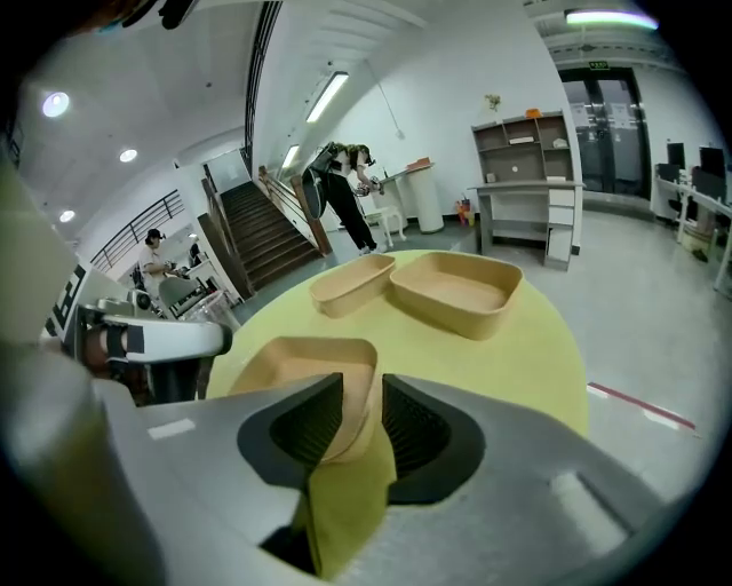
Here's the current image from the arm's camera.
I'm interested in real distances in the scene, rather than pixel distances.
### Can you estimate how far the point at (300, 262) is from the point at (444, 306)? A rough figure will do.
265 cm

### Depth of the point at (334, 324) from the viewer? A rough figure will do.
28 cm

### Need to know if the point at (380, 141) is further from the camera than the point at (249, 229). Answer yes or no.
No

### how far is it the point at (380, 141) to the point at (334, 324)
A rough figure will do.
281 cm

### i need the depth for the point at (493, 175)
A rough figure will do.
126 cm

